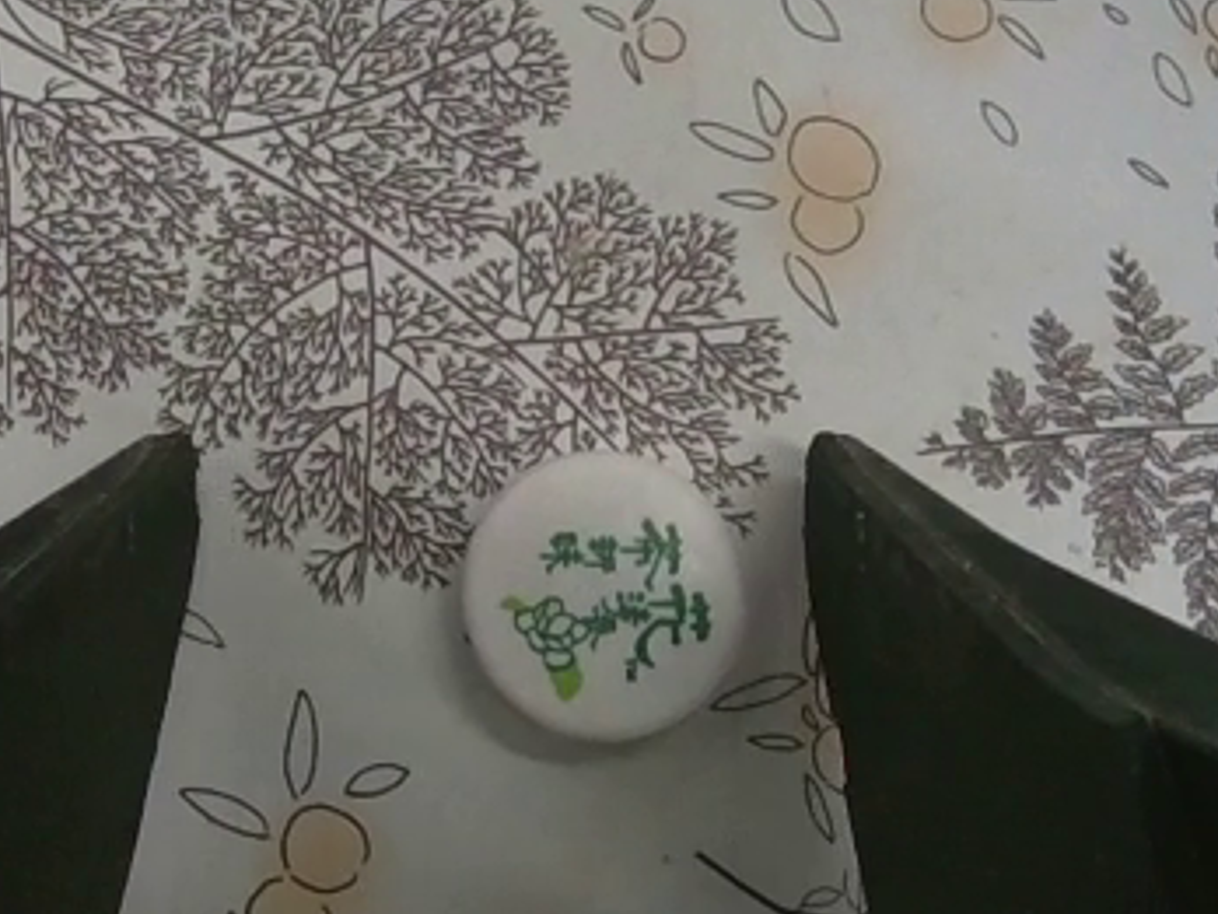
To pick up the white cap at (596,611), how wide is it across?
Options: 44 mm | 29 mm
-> 29 mm
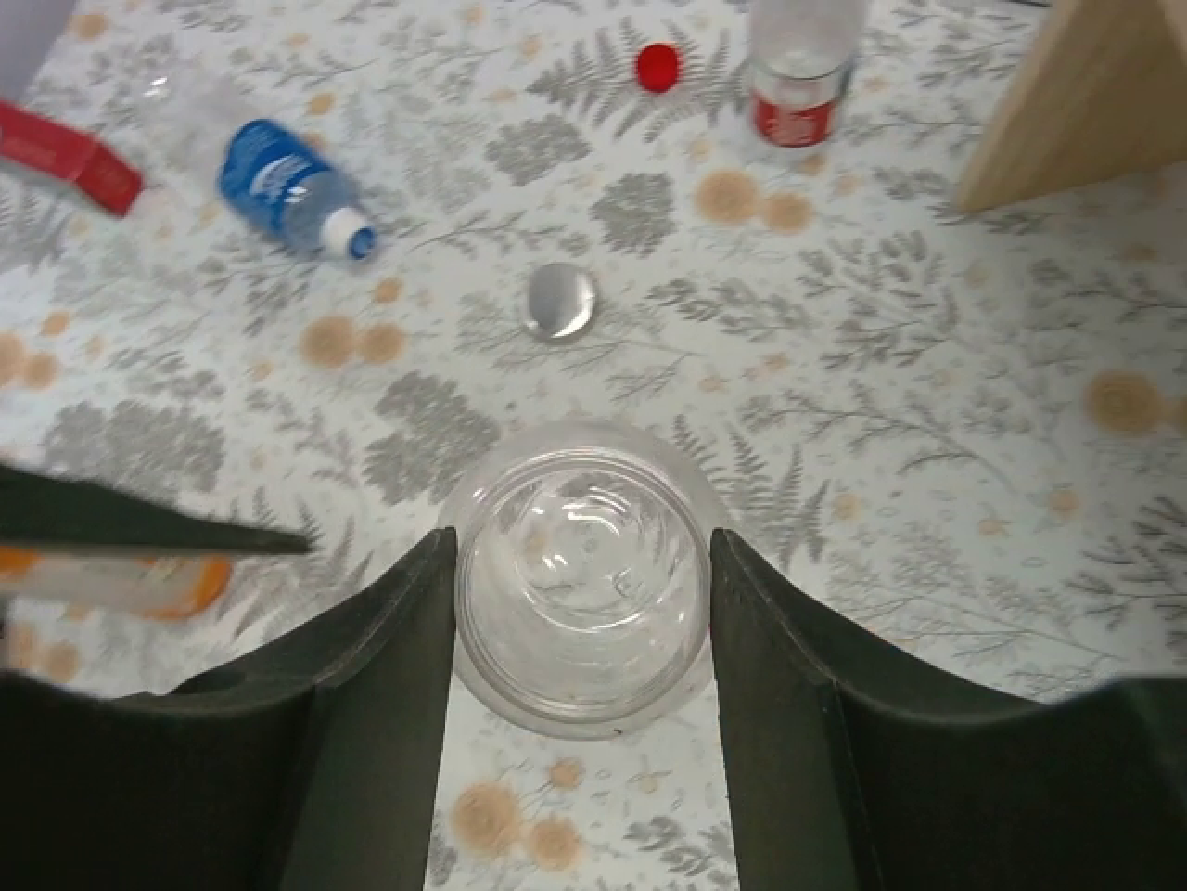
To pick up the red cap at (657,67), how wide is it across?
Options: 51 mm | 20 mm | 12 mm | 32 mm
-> 32 mm
